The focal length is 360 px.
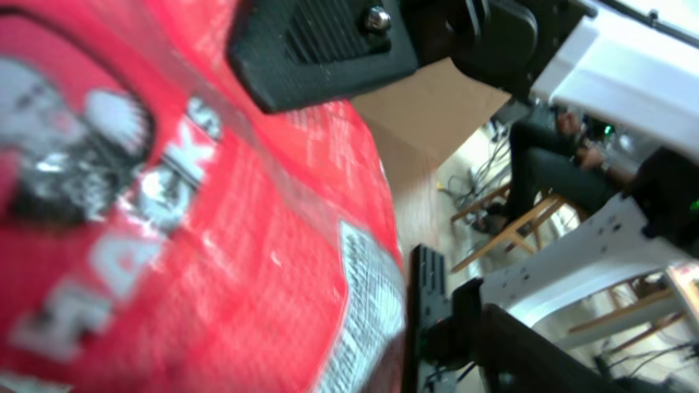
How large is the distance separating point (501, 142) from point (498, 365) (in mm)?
3801

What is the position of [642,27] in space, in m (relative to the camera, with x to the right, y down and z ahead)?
(0.173, -0.101, 0.209)

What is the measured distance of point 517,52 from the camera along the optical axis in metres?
0.192

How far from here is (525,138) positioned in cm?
180.8

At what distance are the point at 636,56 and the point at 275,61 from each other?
0.737 feet

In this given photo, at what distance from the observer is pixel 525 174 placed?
1.748 metres

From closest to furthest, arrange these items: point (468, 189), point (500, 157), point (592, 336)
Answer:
1. point (592, 336)
2. point (468, 189)
3. point (500, 157)

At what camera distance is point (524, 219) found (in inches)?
73.45

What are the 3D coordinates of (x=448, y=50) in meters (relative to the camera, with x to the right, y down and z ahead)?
(0.036, -0.055, 0.133)

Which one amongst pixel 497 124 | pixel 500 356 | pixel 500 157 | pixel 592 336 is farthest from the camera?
pixel 497 124

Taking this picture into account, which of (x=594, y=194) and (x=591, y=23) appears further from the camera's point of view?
(x=594, y=194)

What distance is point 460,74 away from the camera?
0.806 m

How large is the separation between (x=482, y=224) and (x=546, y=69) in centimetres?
215.5

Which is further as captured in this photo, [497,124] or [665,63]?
[497,124]

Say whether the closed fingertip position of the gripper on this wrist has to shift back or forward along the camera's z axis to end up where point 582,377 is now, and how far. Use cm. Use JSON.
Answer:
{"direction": "back", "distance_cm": 3.7}

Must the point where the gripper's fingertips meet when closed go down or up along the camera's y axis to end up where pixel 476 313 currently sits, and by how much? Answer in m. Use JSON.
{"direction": "down", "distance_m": 0.114}

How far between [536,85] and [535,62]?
15 millimetres

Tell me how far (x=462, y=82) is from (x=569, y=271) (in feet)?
1.869

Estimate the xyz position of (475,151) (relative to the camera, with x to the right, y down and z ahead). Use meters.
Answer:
(1.162, -0.431, 3.340)

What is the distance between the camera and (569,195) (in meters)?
1.656

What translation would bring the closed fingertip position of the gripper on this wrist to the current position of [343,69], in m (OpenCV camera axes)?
(-0.001, -0.070, 0.004)

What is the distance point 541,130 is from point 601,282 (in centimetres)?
163.2

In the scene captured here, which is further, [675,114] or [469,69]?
[675,114]

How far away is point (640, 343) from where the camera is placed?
2272mm

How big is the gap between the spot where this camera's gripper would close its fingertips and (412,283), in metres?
0.558

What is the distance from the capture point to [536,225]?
2.019 metres

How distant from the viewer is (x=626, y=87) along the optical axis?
0.216 meters
